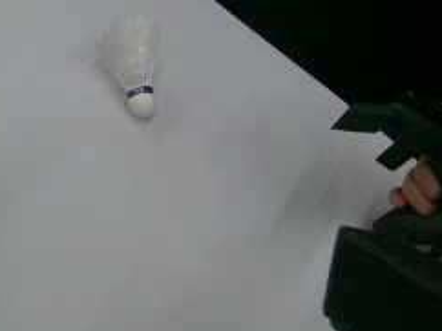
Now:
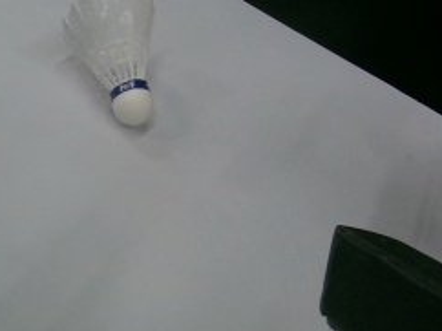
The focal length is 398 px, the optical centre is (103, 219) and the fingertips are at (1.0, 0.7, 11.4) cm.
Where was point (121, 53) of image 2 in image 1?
[136, 67]
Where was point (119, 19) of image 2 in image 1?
[136, 45]
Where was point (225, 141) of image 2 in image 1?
[203, 130]
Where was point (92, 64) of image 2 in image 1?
[115, 71]
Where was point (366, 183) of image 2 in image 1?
[294, 167]
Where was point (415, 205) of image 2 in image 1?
[326, 183]
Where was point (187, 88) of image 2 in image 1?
[180, 89]
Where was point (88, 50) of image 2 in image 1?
[113, 61]
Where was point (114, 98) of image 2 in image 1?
[129, 98]
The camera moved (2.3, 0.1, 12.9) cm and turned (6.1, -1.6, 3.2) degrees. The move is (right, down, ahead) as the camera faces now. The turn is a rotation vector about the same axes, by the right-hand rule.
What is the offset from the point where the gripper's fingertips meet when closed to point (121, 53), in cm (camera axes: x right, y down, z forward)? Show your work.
Same point in image 1: (136, 67)
Lens distortion: small
Without the rotation = (136, 67) rotated by (-6.1, 1.6, -3.2) degrees = (139, 112)
Shift in y = 112 - 53 = 59 px
Pixels from centre = 112 - 219 = -107 px
Depth = (focal length * move down - pixels from centre * move ahead) / shift = (398 * 0.1 - (-107) * 12.9) / 59 = (39.8 - (-1380.3)) / 59 = 1420.1 / 59 = 24.1 cm
Right of the camera = (x - centre x) * depth / focal length = (121 - 103) * 24.1 / 398 = 1.1 cm
Down from the camera = (y - centre y) * depth / focal length = (53 - 219) * 24.1 / 398 = -10.1 cm
From the fingertips = (right, down, depth) - fingertips = (1.1, -10.1, 24.1) - (1.0, 0.7, 11.4) = (0.1, -10.8, 12.7) cm
Between the fingers? no
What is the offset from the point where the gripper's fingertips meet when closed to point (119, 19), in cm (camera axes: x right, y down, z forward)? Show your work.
Same point in image 1: (136, 45)
Lens distortion: small
Without the rotation = (136, 45) rotated by (-6.1, 1.6, -3.2) degrees = (137, 91)
Shift in y = 91 - 19 = 72 px
Pixels from centre = 91 - 219 = -128 px
Depth = (focal length * move down - pixels from centre * move ahead) / shift = (398 * 0.1 - (-128) * 12.9) / 72 = (39.8 - (-1651.2)) / 72 = 1691 / 72 = 23.5 cm
Right of the camera = (x - centre x) * depth / focal length = (119 - 103) * 23.5 / 398 = 0.9 cm
Down from the camera = (y - centre y) * depth / focal length = (19 - 219) * 23.5 / 398 = -11.8 cm
From the fingertips = (right, down, depth) - fingertips = (0.9, -11.8, 23.5) - (1.0, 0.7, 11.4) = (-0.1, -12.5, 12.1) cm
Between the fingers? no
